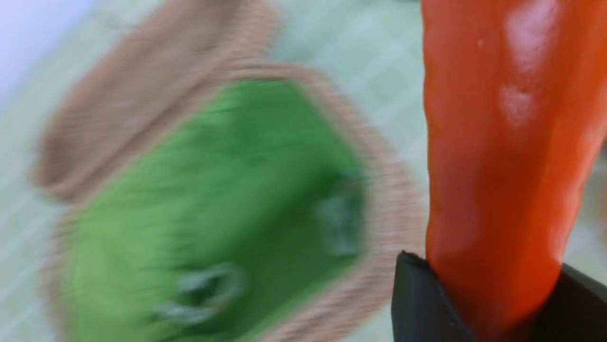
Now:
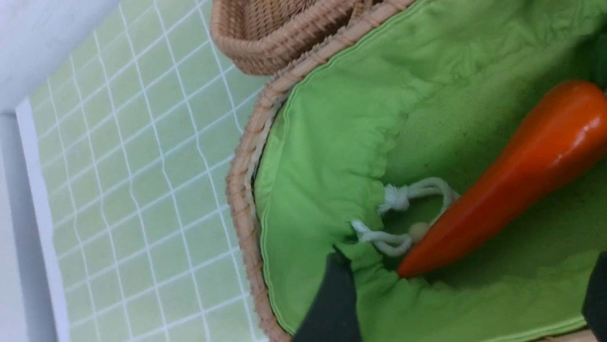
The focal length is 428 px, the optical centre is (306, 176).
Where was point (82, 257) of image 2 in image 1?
out of view
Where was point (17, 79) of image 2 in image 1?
out of view
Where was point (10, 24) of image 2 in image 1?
out of view
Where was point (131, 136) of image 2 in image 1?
out of view
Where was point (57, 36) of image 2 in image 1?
out of view
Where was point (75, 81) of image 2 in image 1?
out of view
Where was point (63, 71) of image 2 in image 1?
out of view
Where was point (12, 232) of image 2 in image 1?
out of view
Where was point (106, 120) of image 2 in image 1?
out of view
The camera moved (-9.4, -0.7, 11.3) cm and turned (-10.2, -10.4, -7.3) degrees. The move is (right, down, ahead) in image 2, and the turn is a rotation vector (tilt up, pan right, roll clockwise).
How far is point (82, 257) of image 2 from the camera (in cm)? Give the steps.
In image 1: out of view, so can't triangulate
Estimated depth ≈ 44.1 cm
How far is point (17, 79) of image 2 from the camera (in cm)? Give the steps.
In image 1: out of view, so can't triangulate
Estimated depth ≈ 53.8 cm
